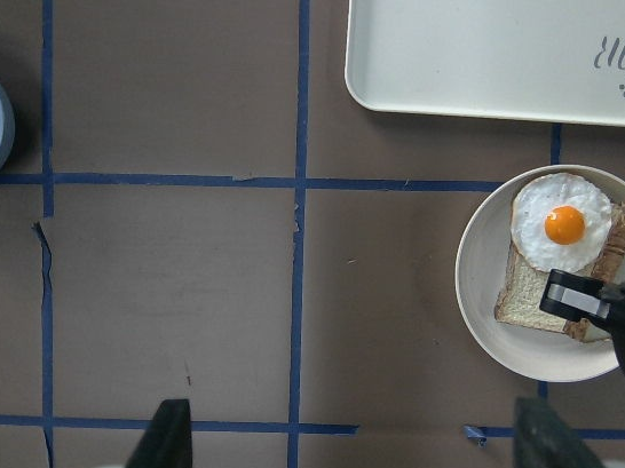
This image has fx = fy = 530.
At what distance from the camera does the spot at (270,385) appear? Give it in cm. 52.3 centimetres from the camera.
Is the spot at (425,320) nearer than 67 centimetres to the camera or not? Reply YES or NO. YES
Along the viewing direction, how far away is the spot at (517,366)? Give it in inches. Roughly 19.7 inches.
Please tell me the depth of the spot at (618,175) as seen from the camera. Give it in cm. About 50.5 centimetres.
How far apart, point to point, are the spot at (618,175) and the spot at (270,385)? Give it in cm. They're about 39.1 centimetres apart.
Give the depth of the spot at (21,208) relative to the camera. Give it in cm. Maybe 51.0 centimetres.
